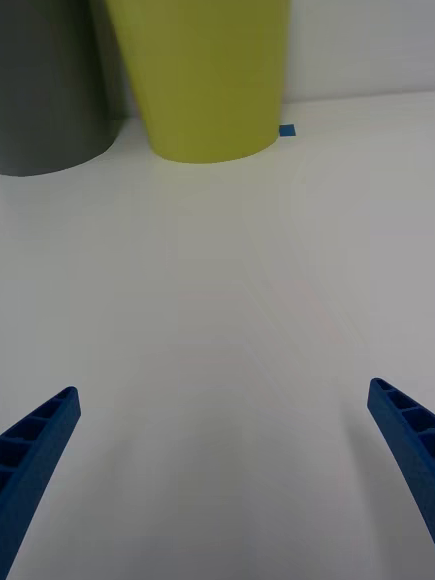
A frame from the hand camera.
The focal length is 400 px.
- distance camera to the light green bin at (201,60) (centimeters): 35.3
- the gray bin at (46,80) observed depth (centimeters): 38.4
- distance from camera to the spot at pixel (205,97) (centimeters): 37.7
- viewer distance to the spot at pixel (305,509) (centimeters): 16.0
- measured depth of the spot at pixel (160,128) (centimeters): 41.8
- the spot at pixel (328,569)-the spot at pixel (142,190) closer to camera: spot at pixel (328,569)
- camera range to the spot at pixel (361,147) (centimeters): 42.0
